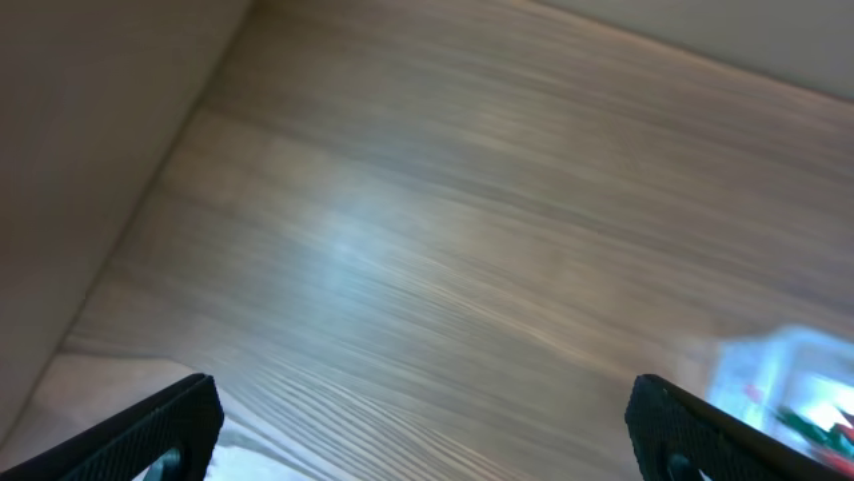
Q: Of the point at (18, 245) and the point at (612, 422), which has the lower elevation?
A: The point at (612, 422)
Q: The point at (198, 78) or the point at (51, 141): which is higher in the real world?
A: The point at (51, 141)
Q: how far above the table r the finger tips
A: 14.3 inches
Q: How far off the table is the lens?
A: 18.2 inches
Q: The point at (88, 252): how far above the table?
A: 1.2 inches
